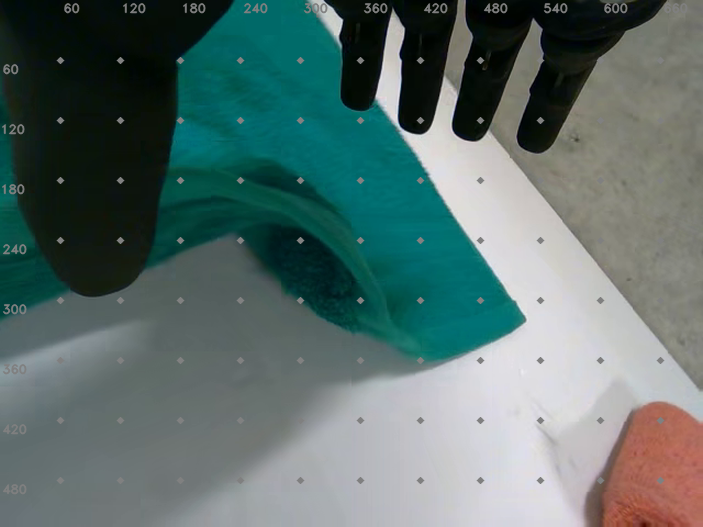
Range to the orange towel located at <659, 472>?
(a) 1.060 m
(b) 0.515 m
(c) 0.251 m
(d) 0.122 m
c
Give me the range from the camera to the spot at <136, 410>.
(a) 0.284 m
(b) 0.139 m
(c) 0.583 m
b
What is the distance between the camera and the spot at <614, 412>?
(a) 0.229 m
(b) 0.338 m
b
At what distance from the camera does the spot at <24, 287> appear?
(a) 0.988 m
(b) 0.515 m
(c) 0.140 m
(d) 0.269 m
c
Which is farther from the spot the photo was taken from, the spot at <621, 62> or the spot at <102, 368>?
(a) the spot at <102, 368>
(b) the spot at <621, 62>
b
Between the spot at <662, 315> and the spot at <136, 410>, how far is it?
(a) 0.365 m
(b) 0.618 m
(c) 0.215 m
b
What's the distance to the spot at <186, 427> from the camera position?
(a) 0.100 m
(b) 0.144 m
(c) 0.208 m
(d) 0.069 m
b
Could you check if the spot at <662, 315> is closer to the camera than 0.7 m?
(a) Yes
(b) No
a
